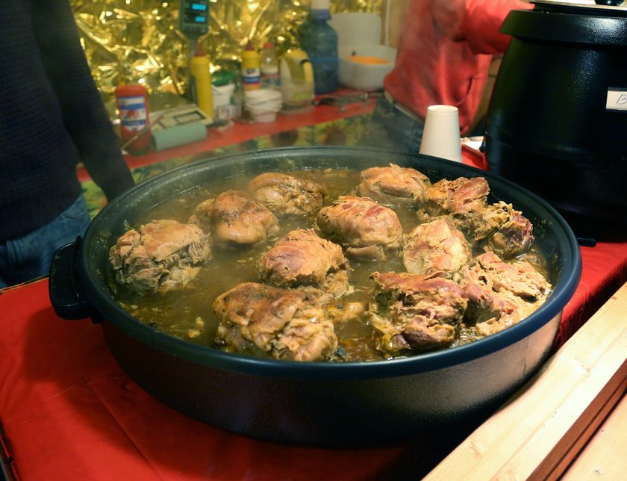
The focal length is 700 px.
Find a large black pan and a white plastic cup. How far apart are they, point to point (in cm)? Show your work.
Large black pan: pixel (315, 386), depth ≈ 70.9 cm
White plastic cup: pixel (442, 133), depth ≈ 112.5 cm
Gap across the image ≈ 38.1 cm
Depth gap = 112.5 - 70.9 = 41.6 cm
Distance = √(gap across the image² + depth gap²) = √(38.1² + 41.6²) = 56.4 cm
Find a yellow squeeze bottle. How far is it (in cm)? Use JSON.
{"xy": [201, 81], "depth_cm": 169.2}
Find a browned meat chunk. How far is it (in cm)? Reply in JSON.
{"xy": [274, 323], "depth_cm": 76.8}
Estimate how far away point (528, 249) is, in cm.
92.1
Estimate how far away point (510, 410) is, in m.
0.784
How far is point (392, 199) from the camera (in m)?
1.003
